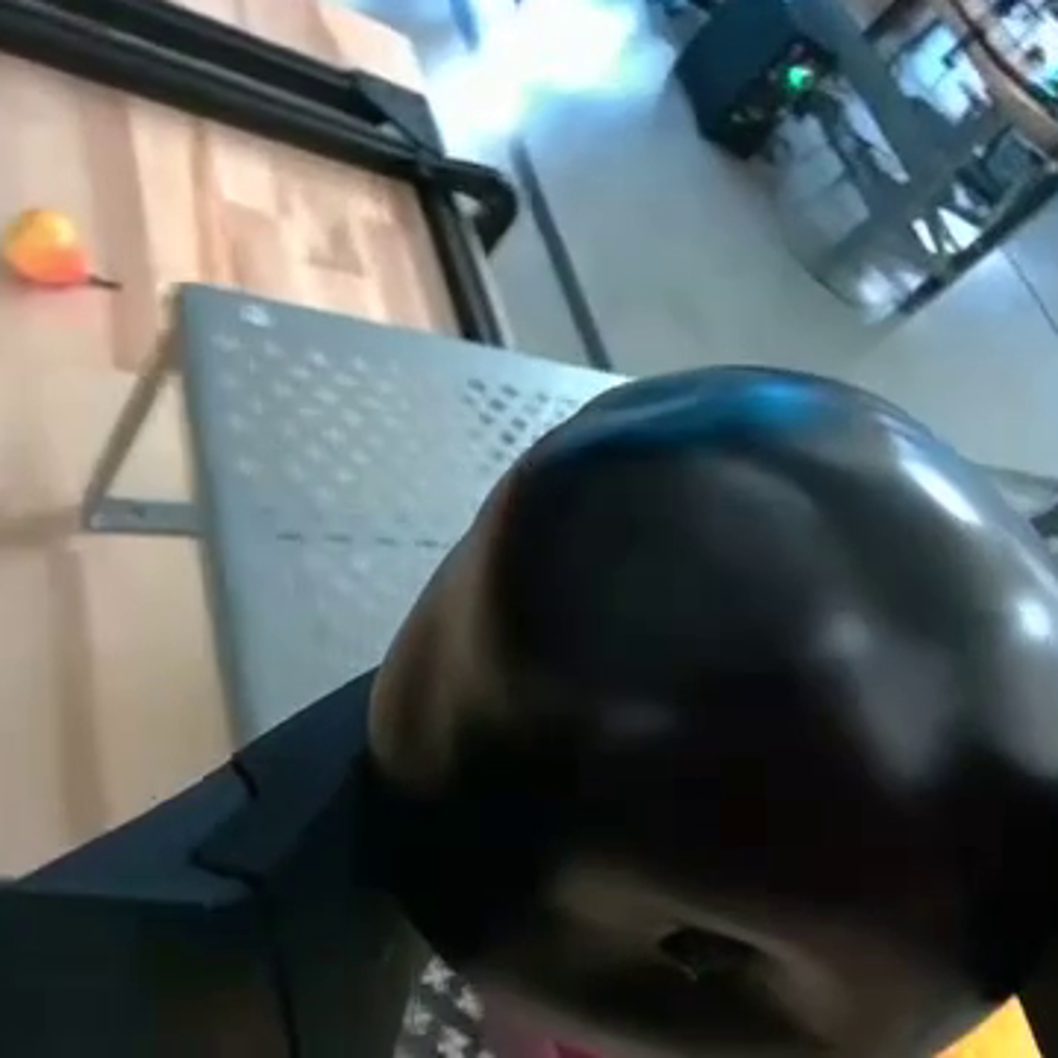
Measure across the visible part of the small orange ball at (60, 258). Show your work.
Real size ~ 3.2 cm
Opposite edges: (59, 287), (62, 214)
Size in the image = sqrt((62 - 59)**2 + (287 - 214)**2) = 73 px
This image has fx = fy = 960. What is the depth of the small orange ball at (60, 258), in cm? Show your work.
Distance = focal length * real size / size in the image = 960 * 3.2 / 73 = 42.1 cm
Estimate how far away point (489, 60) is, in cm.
269.0
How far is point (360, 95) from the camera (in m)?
0.641
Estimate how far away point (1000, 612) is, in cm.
7.1
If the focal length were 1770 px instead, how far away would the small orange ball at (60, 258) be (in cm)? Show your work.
Distance = focal length * real size / size in the image = 1770 * 3.2 / 73 = 77.6 cm
